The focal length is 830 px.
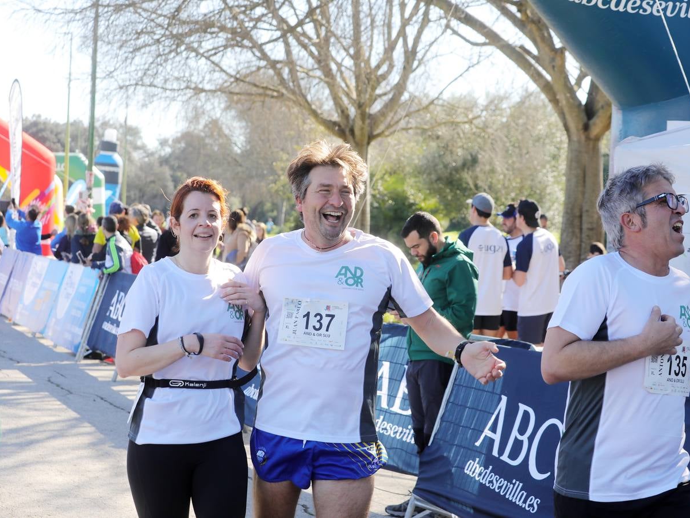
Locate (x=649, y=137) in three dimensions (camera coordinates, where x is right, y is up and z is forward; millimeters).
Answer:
(2027, 806, 5525)

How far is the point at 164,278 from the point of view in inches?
127

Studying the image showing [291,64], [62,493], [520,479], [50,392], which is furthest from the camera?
[291,64]

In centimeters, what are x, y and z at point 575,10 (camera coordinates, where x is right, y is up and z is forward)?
(167, 180, 602)

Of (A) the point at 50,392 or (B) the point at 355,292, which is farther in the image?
(A) the point at 50,392

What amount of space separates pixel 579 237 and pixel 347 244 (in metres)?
11.9

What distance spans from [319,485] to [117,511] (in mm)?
2669

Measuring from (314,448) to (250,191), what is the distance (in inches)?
1884

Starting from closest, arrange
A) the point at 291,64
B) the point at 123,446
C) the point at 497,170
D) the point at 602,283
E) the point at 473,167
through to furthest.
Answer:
the point at 602,283 < the point at 123,446 < the point at 291,64 < the point at 497,170 < the point at 473,167

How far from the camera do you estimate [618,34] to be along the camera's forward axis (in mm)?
6014

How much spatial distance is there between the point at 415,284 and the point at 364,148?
12771mm

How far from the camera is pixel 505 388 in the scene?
4820 millimetres

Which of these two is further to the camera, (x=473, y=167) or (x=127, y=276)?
(x=473, y=167)

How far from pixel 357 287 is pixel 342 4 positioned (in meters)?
10.9

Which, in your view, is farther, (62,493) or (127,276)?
(127,276)

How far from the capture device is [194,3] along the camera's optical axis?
13715 millimetres

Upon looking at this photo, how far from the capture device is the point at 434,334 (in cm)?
328

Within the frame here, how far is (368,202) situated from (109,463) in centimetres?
928

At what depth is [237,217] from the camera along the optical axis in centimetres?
1073

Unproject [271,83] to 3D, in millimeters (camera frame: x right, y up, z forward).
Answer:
(-1441, 3415, 16226)

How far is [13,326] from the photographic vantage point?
14.5 m

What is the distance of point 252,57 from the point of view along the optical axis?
15.0m

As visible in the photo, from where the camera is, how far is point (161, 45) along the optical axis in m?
14.0
